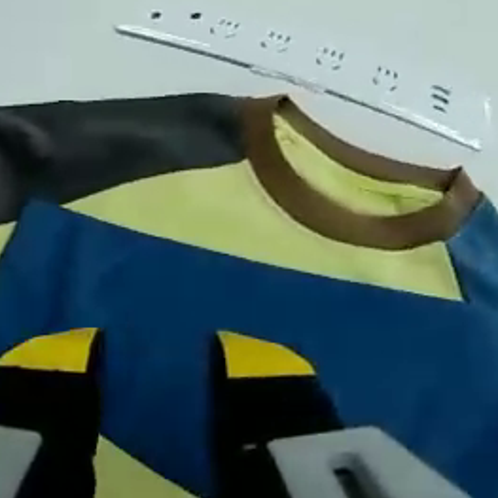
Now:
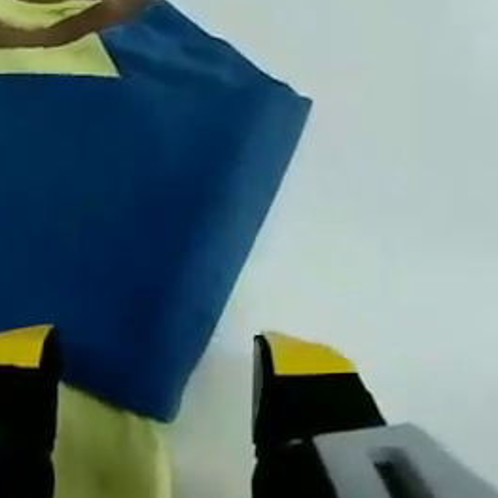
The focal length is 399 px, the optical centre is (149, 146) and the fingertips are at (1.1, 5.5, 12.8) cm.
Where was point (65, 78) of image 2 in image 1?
[419, 299]
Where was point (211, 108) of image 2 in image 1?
out of view
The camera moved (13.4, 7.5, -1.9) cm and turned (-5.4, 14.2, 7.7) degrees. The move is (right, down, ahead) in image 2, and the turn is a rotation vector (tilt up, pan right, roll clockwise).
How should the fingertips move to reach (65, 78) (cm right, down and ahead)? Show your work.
Match in image 1: (419, 299)
Lens distortion: too large to triangulate
Depth ≈ 19.5 cm
Right of the camera ≈ -4.3 cm
Down from the camera ≈ -3.4 cm
From the fingertips = (right, down, depth) − fingertips = (-4.3, -3.4, 19.5) − (1.1, 5.5, 12.8) = (-5.4, -8.9, 6.7) cm
If I closed now, would that point be between the fingertips? no
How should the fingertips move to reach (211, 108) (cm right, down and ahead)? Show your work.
Match in image 1: out of view, so can't triangulate
Depth ≈ 17.8 cm
Right of the camera = (x − centre x) × depth / focal length = (211 − 149) × 17.8 / 399 = 2.8 cm
Down from the camera = (y − centre y) × depth / focal length = (108 − 146) × 17.8 / 399 = -1.7 cm
From the fingertips = (right, down, depth) − fingertips = (2.8, -1.7, 17.8) − (1.1, 5.5, 12.8) = (1.7, -7.2, 5.0) cm
If I closed now, would that point be between the fingertips? no
